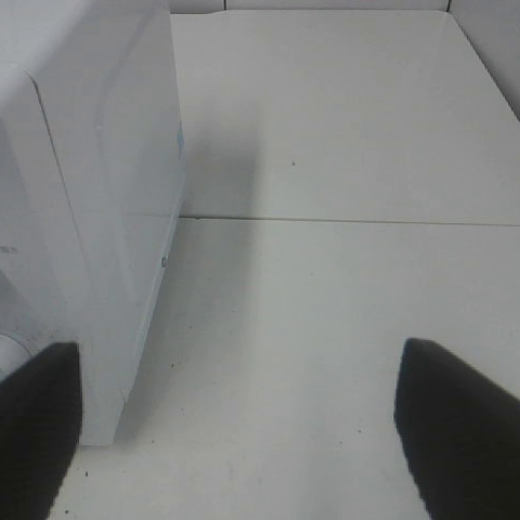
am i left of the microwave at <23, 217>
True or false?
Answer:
false
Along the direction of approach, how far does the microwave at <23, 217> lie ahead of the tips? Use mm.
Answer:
approx. 112 millimetres
